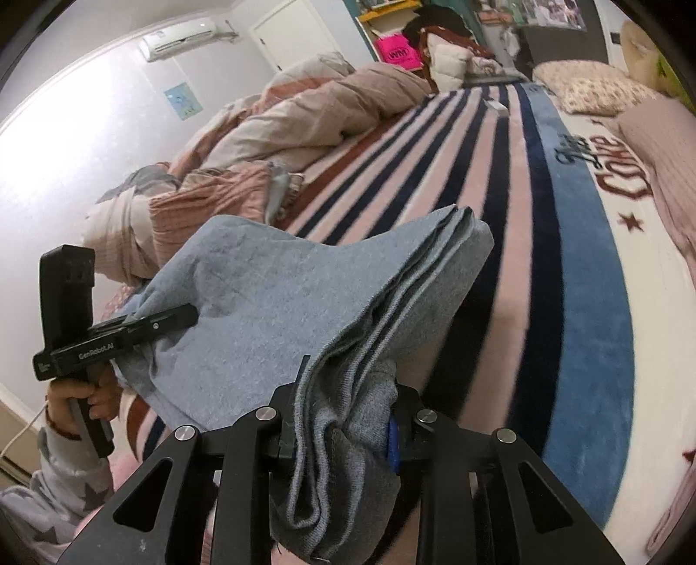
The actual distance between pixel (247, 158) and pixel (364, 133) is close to 36.3 cm.
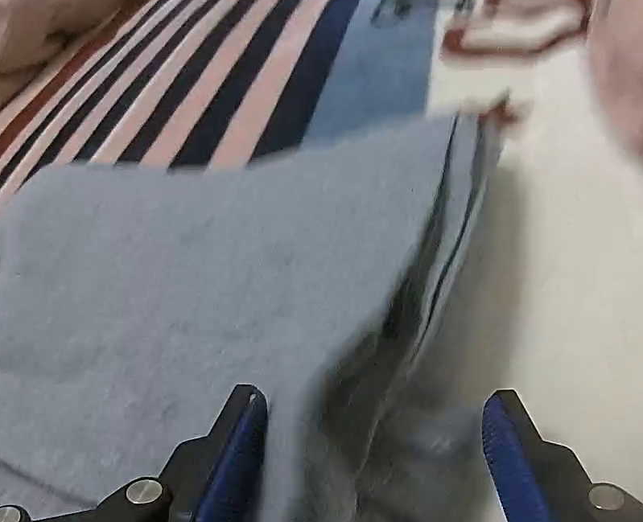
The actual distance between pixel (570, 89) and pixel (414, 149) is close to 11.1 cm.
